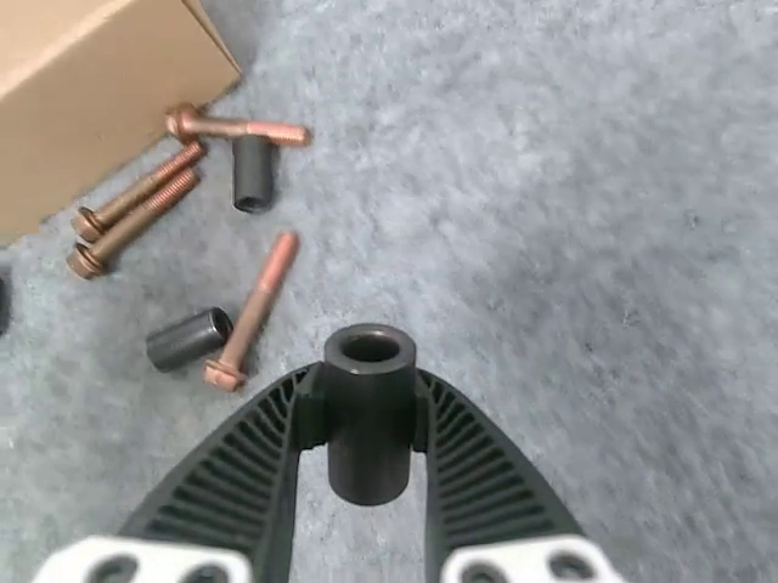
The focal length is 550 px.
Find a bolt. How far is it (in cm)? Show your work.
Pixel: (257, 305)
Endpoints: (217, 385), (298, 243)
Apparent size = sqrt((298 - 217)^2 + (385 - 243)^2) = 163 px
True size: about 7.2 cm
Depth = focal length * true size / apparent size = 550 * 7.2 / 163 = 24.3 cm
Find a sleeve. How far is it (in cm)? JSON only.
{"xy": [367, 443], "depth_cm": 12.0}
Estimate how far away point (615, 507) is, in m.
0.191
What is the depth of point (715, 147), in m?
0.216
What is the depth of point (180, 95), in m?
0.276
